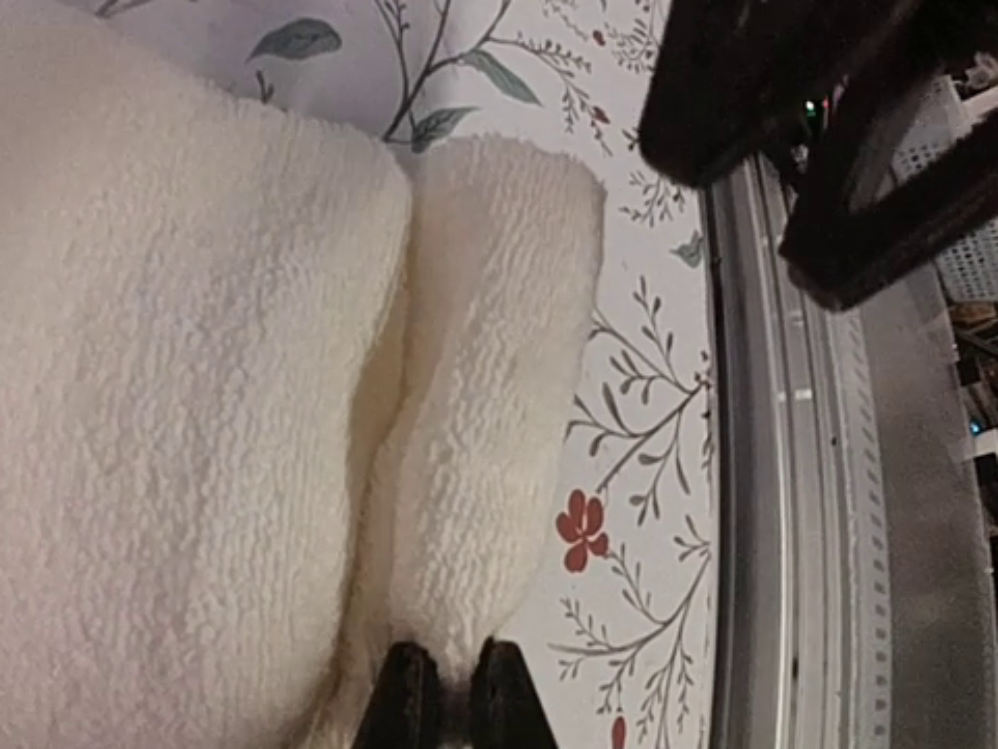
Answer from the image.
* **the small cream-white terry towel at (183, 397) up/down offset (gripper frame):** Up 41mm.
* **the small cream-white terry towel at (183, 397) horizontal side vs hand:** Left.
